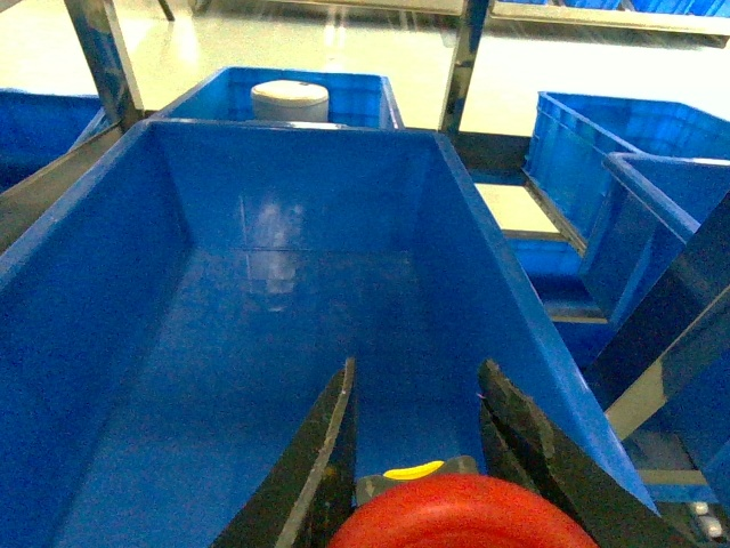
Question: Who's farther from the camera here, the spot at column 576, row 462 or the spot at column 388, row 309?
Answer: The spot at column 388, row 309.

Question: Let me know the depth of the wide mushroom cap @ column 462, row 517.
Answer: 6 cm.

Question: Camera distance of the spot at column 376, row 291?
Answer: 57 cm.

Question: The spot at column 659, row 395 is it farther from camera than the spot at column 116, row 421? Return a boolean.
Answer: False

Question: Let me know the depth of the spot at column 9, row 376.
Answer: 29 cm.

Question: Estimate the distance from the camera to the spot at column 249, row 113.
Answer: 93 cm.

